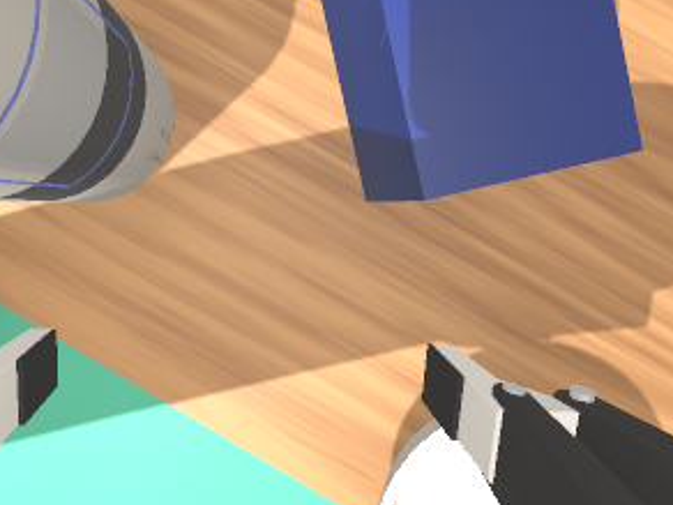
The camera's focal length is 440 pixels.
Prompt: I need to know if the spot at (312,116) is closer than 130 millimeters to the camera.
Response: Nope

Prompt: Measure how far the spot at (231,125) and the spot at (505,88) are from each other.
Response: 95 millimeters

Prompt: What is the distance between the camera and the spot at (344,411)?
Response: 180 millimeters

Prompt: Estimate the real-world distance between the spot at (130,337) and the spot at (312,116).
Response: 111 millimeters

